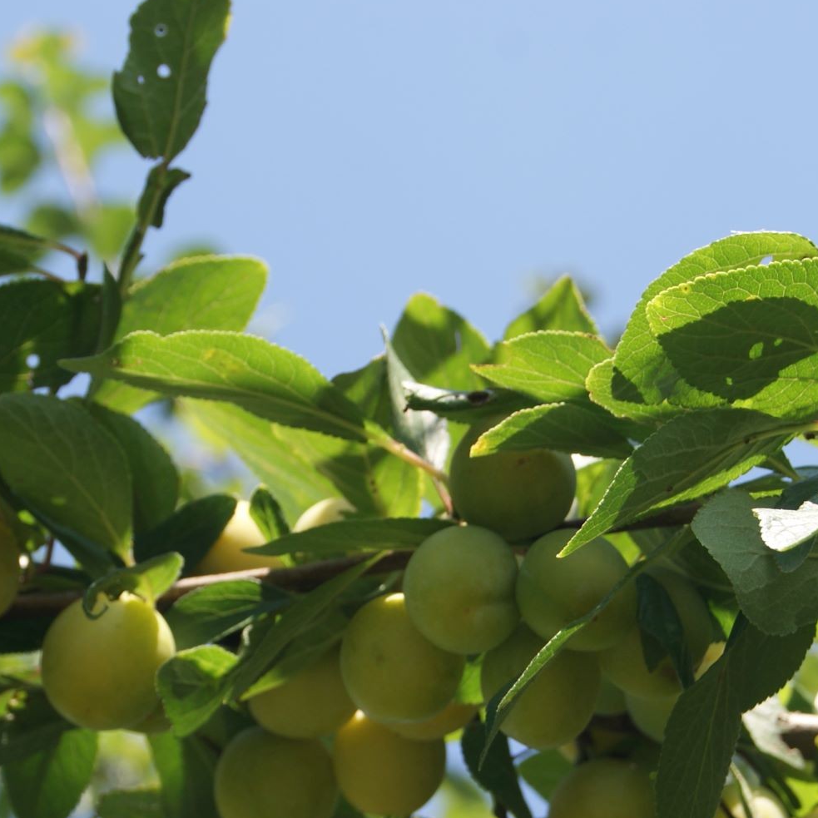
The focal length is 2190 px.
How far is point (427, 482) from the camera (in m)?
0.379
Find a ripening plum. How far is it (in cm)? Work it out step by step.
Pixel: (106, 661)
Edge pixels: (63, 716), (154, 603)
Apparent size = √((154 - 63)² + (716 - 603)²) = 145 px
Actual size ≈ 2.3 cm
Depth = focal length · actual size / apparent size = 2190 · 2.3 / 145 = 34.7 cm
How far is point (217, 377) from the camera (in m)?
0.344
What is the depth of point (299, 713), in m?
0.375
